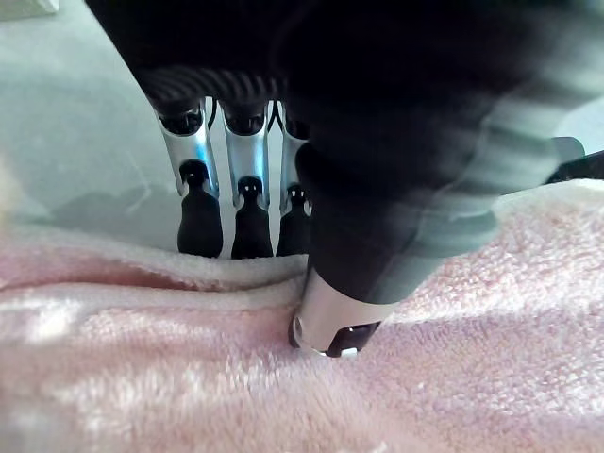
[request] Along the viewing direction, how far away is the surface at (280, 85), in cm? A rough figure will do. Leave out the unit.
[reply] 6
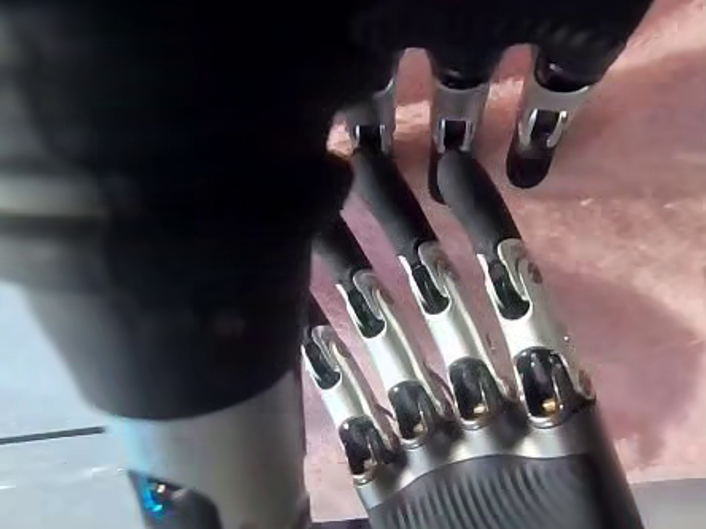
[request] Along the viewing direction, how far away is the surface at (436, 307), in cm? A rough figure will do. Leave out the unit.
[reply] 15
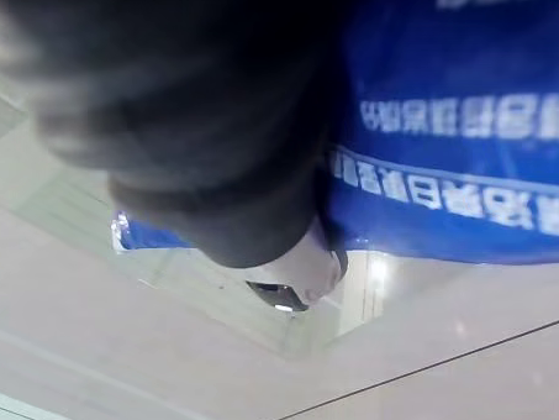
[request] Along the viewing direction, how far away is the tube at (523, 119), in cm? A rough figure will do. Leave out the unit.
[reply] 7
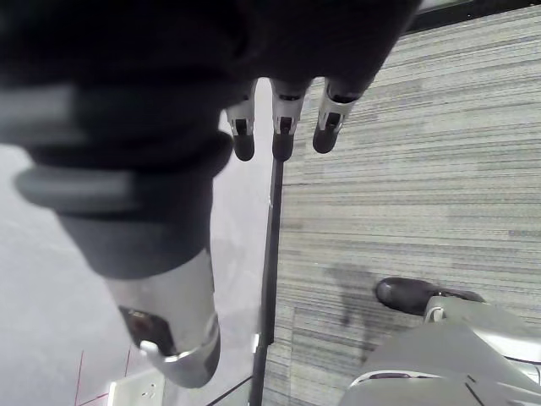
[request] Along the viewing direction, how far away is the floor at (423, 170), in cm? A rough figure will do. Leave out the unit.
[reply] 61
